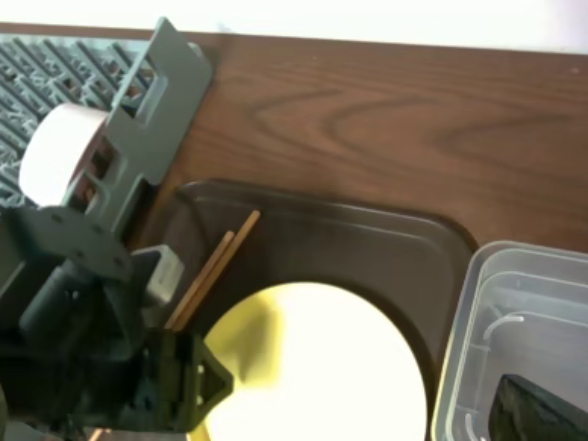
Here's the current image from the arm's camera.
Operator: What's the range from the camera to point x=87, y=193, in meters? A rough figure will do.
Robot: 0.43 m
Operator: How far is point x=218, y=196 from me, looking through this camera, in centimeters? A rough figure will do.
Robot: 49 cm
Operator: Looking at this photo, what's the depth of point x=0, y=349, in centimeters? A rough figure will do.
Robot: 22 cm
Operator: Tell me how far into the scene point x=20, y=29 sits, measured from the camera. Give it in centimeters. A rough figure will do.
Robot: 72 cm
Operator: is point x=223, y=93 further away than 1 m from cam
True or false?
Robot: false
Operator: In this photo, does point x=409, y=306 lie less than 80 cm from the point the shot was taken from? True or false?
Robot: true
